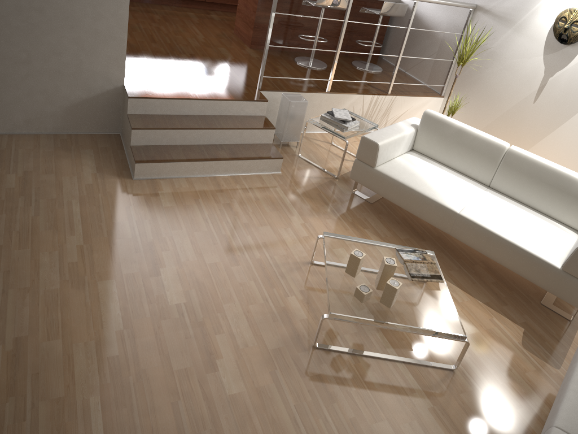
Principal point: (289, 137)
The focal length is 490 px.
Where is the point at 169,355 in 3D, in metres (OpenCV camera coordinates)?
(-0.58, 1.05, 2.39)

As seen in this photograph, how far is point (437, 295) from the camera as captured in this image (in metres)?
2.80

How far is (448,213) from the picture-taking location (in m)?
3.47

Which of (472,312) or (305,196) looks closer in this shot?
(472,312)

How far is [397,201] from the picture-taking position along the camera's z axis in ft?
12.2

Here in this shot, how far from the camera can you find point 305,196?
12.9 feet

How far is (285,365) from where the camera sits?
247cm

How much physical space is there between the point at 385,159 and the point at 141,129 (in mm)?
1904

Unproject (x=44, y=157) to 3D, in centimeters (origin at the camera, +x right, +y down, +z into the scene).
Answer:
(-183, 15, 369)

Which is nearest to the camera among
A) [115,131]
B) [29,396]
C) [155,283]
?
[29,396]

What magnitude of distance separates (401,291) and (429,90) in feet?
11.3

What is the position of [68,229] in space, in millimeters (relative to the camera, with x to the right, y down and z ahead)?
(-1361, 565, 3043)

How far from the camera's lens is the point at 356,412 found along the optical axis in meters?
2.32

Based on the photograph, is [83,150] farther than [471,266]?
Yes

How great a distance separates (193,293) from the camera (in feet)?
9.13

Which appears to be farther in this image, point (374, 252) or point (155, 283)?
point (374, 252)

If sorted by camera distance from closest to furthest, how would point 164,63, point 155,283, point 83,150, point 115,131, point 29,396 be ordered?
point 29,396 → point 155,283 → point 83,150 → point 115,131 → point 164,63

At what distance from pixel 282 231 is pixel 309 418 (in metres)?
1.38

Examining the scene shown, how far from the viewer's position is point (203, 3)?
278 inches

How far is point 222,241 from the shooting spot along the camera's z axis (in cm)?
325

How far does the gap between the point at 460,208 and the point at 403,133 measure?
82cm

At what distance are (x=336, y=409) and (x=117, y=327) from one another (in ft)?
3.73

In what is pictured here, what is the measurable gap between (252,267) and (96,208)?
1.12 m
